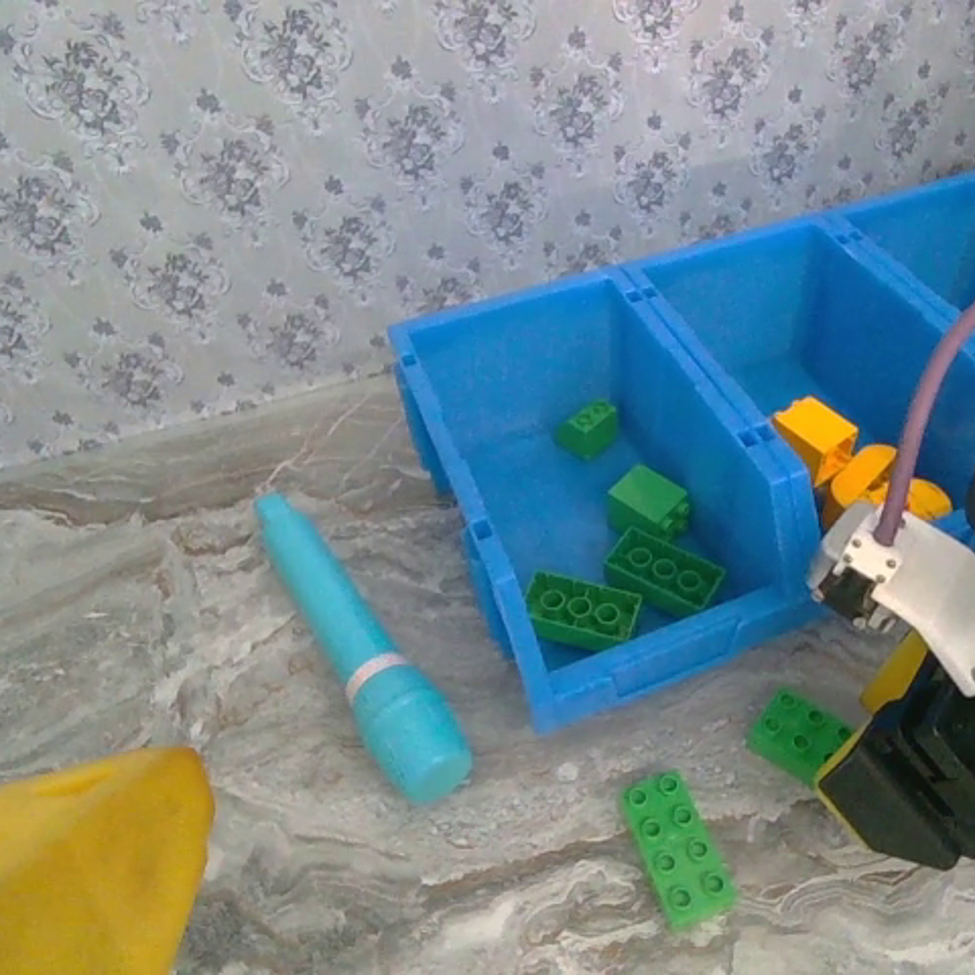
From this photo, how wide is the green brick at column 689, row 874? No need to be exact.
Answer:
around 3 cm
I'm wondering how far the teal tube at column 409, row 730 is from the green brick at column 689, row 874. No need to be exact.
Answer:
around 15 cm
